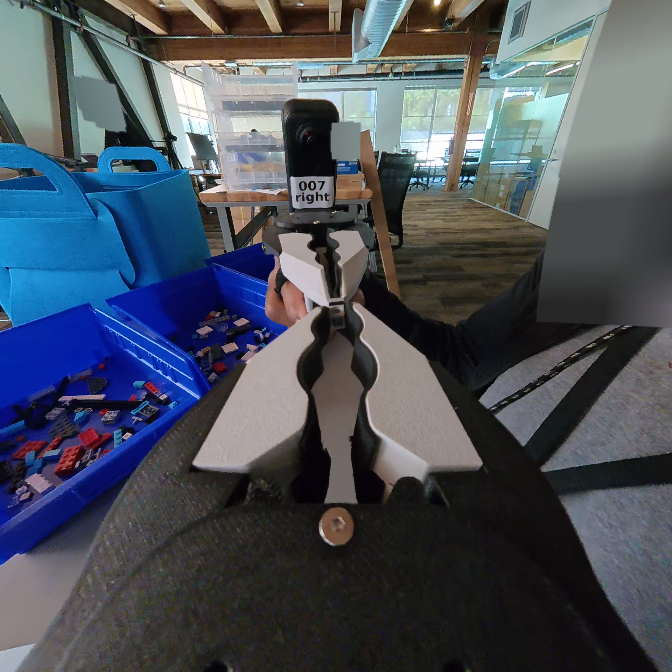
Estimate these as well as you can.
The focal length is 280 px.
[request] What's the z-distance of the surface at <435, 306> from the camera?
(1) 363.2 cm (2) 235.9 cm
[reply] (2)
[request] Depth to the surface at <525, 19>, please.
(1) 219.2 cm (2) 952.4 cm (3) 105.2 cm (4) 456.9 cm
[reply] (4)
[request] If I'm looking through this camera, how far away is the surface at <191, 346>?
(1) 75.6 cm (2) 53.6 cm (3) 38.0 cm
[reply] (2)
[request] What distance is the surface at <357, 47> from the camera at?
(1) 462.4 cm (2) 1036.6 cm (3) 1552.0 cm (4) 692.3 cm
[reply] (1)
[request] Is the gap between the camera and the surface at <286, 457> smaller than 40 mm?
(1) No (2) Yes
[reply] (1)
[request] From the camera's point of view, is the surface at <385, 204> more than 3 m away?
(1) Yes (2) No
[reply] (2)
